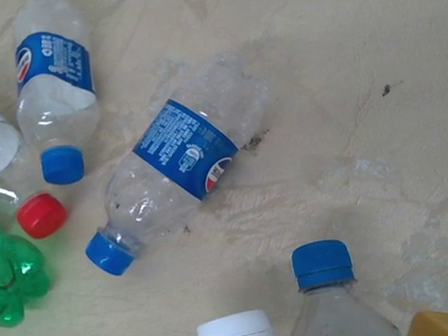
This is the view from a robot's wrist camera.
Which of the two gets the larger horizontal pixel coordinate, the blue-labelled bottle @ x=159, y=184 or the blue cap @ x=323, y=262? the blue cap
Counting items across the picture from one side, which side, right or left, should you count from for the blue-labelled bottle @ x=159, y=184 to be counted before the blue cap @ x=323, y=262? left
